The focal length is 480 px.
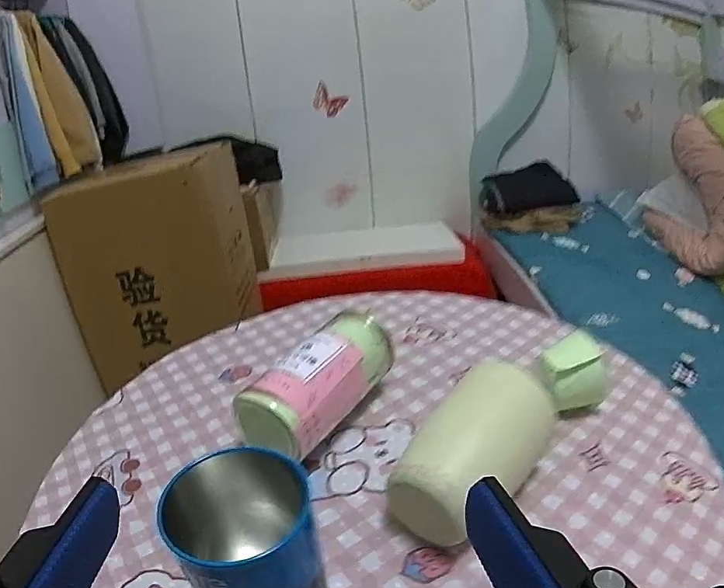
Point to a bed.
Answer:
[719, 349]

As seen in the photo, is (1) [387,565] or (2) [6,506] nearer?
(1) [387,565]

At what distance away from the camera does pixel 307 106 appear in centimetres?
161.0

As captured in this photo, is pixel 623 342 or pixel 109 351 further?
pixel 109 351

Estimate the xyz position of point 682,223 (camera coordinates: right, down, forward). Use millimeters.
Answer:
(1063, -262, 1306)

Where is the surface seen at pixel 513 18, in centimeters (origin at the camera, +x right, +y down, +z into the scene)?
(58.5, -102.1, 149.1)

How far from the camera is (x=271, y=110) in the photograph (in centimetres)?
160.5

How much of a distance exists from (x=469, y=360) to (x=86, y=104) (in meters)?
1.398

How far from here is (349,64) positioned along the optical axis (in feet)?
5.099

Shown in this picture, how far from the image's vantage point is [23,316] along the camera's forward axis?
2.969ft

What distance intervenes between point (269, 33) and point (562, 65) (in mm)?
1078

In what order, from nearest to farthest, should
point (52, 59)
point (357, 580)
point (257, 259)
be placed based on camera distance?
point (357, 580) → point (52, 59) → point (257, 259)

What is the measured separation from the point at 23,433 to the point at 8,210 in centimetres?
57.7

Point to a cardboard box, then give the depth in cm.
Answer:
(159, 269), 106.4 cm

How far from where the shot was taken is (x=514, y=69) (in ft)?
5.178

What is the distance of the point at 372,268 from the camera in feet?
5.066

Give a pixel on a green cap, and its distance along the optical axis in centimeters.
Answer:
(576,374), 34.3 centimeters

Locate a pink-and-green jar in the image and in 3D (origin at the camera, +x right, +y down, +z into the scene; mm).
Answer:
[315,391], at (-33, 69, 331)

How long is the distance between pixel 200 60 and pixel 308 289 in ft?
3.010

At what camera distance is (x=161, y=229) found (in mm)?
1018

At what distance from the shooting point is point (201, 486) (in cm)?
19.3
